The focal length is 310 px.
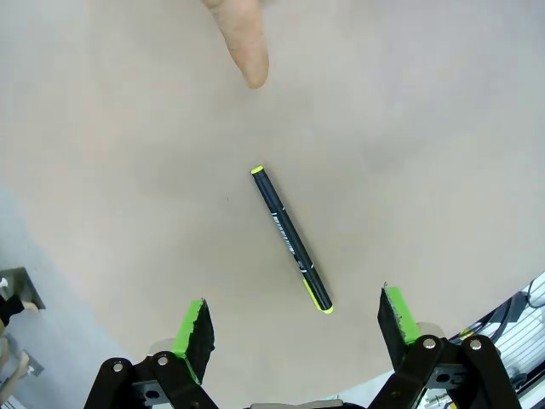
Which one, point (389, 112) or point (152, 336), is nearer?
point (389, 112)

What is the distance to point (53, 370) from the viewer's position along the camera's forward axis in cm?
165.4

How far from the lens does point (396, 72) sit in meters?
0.19

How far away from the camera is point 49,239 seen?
9.69 inches

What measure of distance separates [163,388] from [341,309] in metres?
0.20

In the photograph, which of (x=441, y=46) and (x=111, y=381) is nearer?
(x=111, y=381)

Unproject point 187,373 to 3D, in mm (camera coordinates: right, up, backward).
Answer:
(-29, -58, -94)

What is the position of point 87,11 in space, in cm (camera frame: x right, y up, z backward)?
(-14.8, 15.8, -18.0)

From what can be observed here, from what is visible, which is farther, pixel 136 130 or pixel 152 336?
pixel 152 336

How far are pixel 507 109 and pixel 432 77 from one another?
3.07 inches

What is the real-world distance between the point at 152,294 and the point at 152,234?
6.0 centimetres

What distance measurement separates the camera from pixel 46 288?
1377mm

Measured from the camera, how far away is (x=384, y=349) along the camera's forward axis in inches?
10.56

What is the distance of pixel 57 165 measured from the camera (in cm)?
22.2

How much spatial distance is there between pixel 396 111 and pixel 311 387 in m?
0.28

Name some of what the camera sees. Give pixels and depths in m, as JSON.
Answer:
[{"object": "pen", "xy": [292, 240], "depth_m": 0.225}]

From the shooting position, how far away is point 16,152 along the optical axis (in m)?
0.22

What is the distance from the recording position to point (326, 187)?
0.22m
